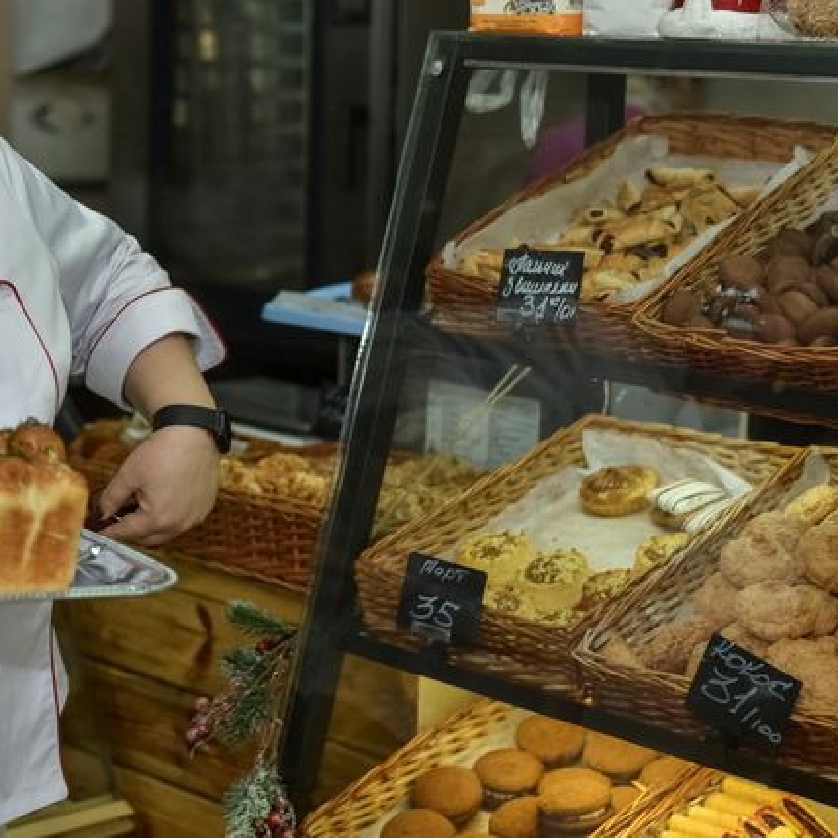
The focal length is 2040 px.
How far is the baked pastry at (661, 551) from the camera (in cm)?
221.3
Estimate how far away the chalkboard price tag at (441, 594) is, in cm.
222.7
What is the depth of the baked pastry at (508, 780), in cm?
231.2
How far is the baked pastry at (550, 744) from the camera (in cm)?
234.2
